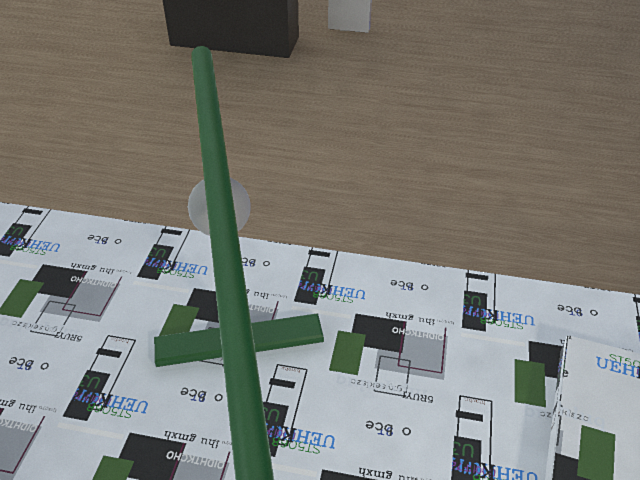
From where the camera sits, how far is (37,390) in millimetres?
626

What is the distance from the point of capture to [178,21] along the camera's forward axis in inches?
94.13

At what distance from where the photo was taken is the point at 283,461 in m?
0.58

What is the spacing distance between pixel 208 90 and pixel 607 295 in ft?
1.62

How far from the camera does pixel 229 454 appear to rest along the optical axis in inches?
22.89

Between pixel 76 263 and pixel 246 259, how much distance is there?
0.18 metres

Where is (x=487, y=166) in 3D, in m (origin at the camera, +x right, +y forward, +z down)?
(0.483, 1.976, -0.212)

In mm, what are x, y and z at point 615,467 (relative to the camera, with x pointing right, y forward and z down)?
(235, 546, 181)

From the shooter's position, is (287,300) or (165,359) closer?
(165,359)

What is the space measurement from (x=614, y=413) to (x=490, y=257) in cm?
115.4

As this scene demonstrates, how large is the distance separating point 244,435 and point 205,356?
410mm

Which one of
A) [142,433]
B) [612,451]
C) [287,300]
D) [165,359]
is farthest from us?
[287,300]

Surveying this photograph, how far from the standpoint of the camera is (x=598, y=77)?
2321 millimetres

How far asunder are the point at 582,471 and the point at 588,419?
0.05 meters

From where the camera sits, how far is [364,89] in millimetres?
2266

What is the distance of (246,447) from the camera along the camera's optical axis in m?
0.24

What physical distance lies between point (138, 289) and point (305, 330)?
186mm

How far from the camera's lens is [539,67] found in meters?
2.37

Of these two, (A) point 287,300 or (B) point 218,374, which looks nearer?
(B) point 218,374

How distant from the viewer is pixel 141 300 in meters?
0.70

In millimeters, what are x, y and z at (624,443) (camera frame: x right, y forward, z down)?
(249, 561, 167)

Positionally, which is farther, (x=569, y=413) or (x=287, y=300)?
(x=287, y=300)

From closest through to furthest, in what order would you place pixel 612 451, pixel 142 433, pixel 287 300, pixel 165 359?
1. pixel 612 451
2. pixel 142 433
3. pixel 165 359
4. pixel 287 300
